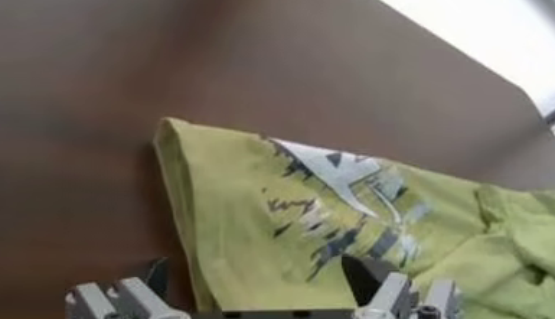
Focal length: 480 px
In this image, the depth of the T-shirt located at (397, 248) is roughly 35.3 cm.
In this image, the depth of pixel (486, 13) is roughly 108.2 cm.
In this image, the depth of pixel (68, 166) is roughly 21.5 cm.
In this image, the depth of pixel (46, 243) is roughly 19.1 cm.
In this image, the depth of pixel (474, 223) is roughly 45.4 cm.
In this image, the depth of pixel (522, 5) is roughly 108.2 cm.
